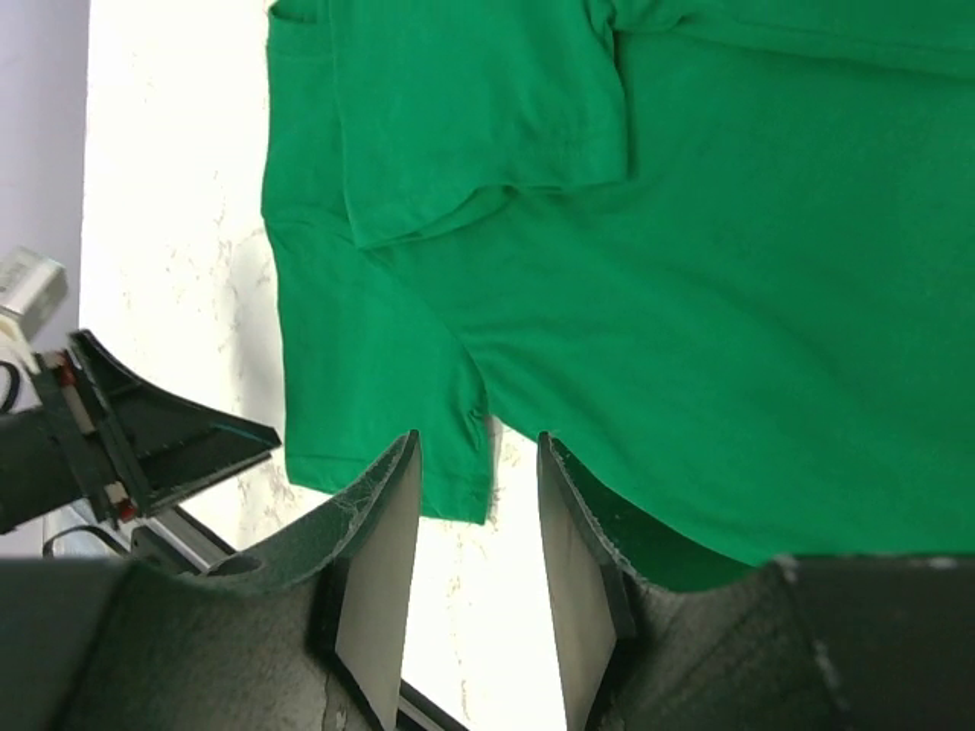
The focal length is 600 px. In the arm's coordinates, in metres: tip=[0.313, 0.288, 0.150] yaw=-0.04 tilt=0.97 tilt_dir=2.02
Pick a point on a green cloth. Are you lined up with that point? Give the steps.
Green cloth: at (728, 311)
Going straight down, the gripper lands at: (656, 400)
Error right in the image ≈ 0.032 m
Error up in the image ≈ 0.037 m
Image right, in the arm's axes = (cos(yaw), sin(yaw)) = (cos(-0.04), sin(-0.04)) = (0.999, -0.040)
Image up, in the arm's axes = (-sin(yaw), cos(yaw)) = (0.040, 0.999)
Move = error right × image right + error up × image up = 0.032 × (0.999, -0.040) + 0.037 × (0.040, 0.999) = (0.033, 0.036) m
New position = tip + move = (0.313, 0.288) + (0.033, 0.036) = (0.346, 0.324) m
Length of the move = √(0.033² + 0.036²) = 0.049 m
Lined up (within 0.02 m)? 0.049 ≥ 0.02, so no
